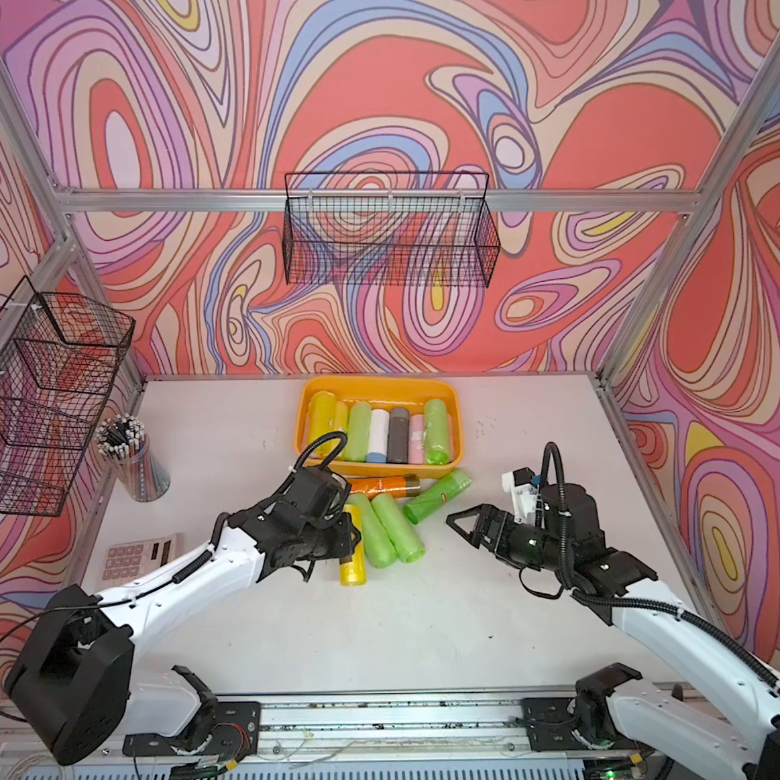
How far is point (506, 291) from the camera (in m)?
1.092
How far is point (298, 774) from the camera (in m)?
0.710
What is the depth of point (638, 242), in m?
0.993
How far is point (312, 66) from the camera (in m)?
0.775
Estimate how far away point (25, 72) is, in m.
0.760
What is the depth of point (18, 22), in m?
0.716
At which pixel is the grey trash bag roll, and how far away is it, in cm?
(399, 420), 108.7 cm
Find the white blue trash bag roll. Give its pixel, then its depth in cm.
(378, 449), 104.3 cm
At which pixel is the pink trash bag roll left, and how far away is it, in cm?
(416, 422), 107.9 cm
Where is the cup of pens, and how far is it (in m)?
(125, 445), 0.872 m
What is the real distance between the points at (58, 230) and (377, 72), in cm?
64.3
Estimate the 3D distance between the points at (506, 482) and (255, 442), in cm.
56.7
